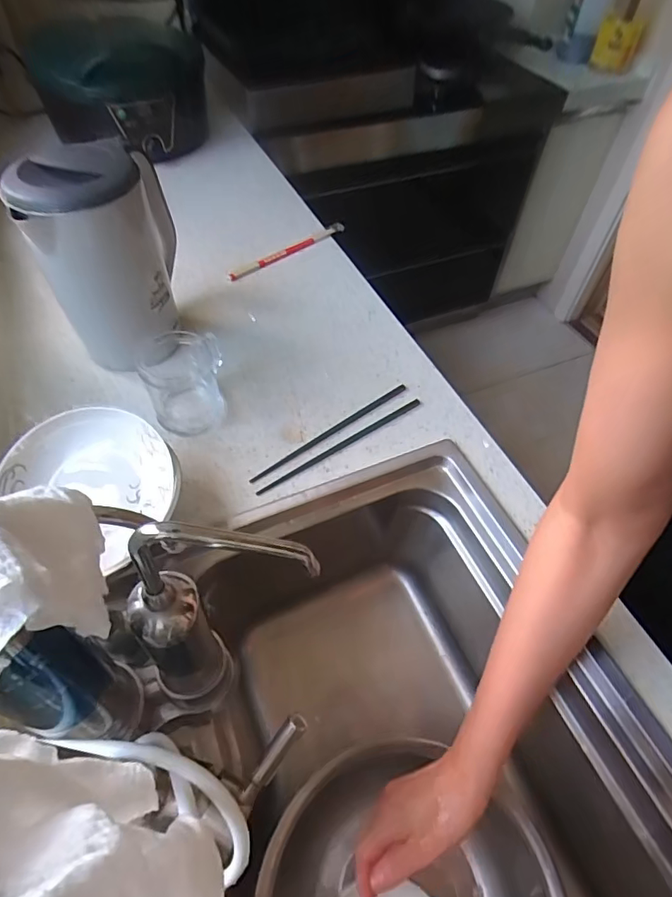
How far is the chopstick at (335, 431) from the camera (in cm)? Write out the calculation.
Edges: (250, 483), (405, 385)
Real span ~ 22.5 cm
Apparent span = sqrt((405 - 250)**2 + (483 - 385)**2) = 183 px
Focal length ~ 490 px
Distance from the camera = focal length * real span / apparent span = 490 * 22.5 / 183 = 60.2 cm
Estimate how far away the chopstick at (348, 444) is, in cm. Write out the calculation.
Edges: (255, 494), (420, 400)
Real span ~ 22.8 cm
Apparent span = sqrt((420 - 255)**2 + (494 - 400)**2) = 190 px
Distance from the camera = focal length * real span / apparent span = 490 * 22.8 / 190 = 58.8 cm
